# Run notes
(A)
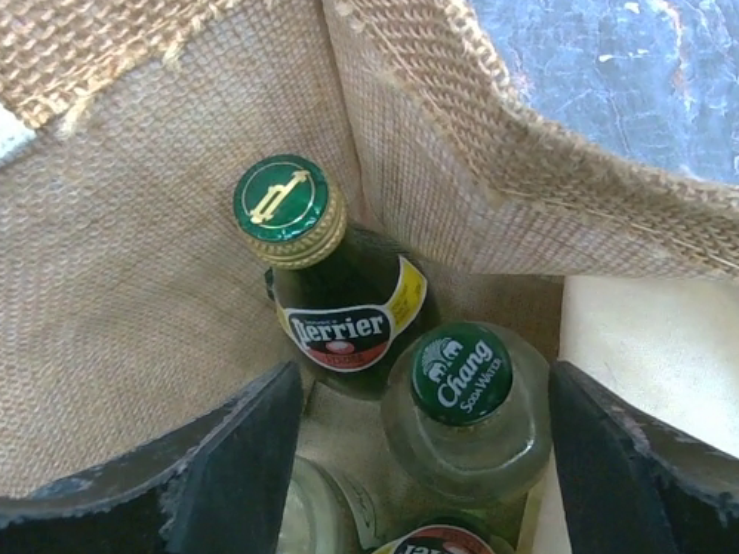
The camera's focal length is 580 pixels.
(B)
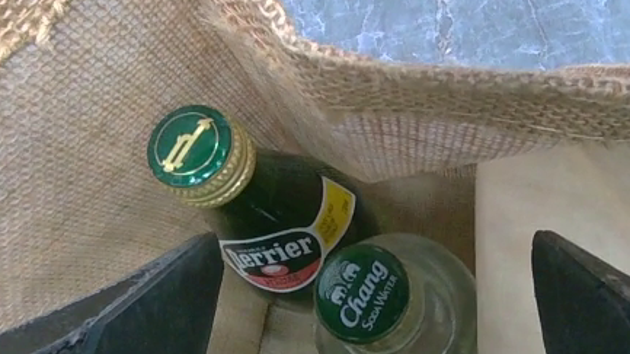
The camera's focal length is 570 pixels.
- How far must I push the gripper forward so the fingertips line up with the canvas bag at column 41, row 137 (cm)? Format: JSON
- {"estimate_cm": 1.4}
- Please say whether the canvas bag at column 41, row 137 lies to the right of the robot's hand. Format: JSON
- {"estimate": false}
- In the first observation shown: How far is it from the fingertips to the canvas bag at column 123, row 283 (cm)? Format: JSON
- {"estimate_cm": 8.4}
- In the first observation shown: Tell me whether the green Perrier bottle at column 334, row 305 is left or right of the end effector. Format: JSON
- {"estimate": "left"}
